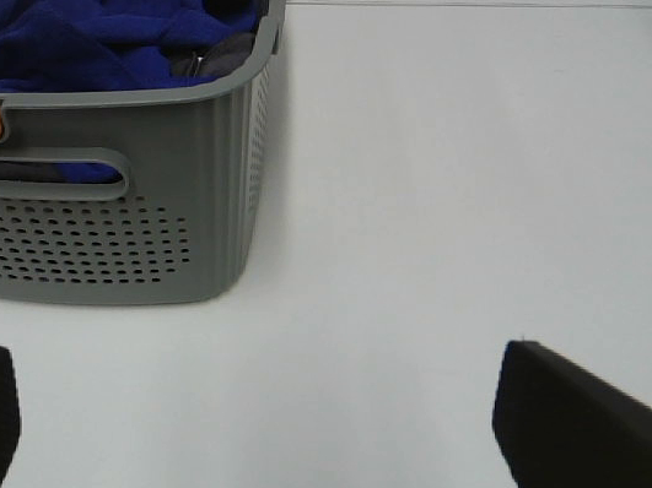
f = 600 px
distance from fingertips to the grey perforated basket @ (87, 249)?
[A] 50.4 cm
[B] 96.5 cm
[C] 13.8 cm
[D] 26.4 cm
D
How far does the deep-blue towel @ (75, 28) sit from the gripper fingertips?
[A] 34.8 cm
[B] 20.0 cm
A
